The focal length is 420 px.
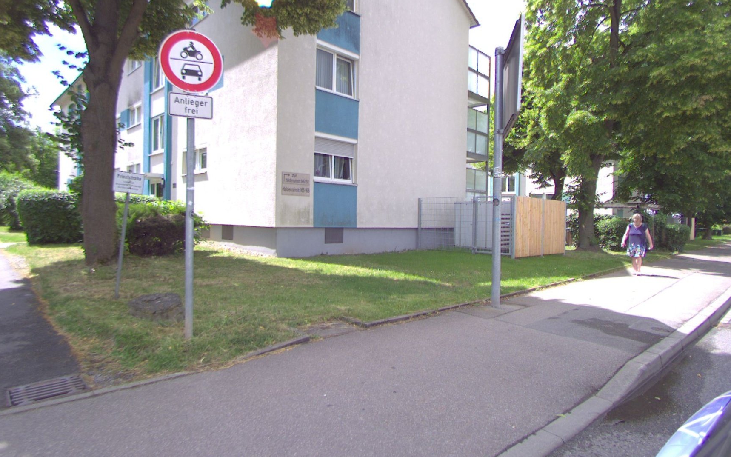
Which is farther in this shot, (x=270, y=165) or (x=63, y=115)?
(x=270, y=165)

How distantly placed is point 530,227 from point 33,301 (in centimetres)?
1294

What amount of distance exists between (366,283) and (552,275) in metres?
4.72

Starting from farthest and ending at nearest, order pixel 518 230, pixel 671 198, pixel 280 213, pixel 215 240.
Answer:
pixel 671 198 > pixel 215 240 > pixel 518 230 > pixel 280 213

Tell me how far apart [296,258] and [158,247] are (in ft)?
11.7

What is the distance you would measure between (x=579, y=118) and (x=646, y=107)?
92.5 inches

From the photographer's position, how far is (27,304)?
5915 mm

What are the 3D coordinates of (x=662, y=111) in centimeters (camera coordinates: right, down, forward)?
(1024, -389, 1480)

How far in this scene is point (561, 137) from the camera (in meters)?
15.8

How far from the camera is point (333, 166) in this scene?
42.8 feet

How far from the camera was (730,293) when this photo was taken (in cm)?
893

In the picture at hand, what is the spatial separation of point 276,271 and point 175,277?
6.71 feet

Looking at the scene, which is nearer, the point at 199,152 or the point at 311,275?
the point at 311,275

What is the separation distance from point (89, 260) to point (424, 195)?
36.6 ft

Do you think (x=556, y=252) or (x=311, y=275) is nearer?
(x=311, y=275)

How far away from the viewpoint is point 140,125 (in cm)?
1935

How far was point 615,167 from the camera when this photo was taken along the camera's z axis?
3358 cm

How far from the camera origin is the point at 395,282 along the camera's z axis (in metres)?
8.30

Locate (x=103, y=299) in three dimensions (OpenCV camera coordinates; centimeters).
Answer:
(-380, 99, 604)

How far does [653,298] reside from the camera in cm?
799

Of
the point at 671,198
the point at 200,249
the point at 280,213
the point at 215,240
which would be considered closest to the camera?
the point at 280,213

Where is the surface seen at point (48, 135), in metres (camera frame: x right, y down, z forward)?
(-5.84, -1.65, 7.60)

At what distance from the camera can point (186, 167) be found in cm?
1597
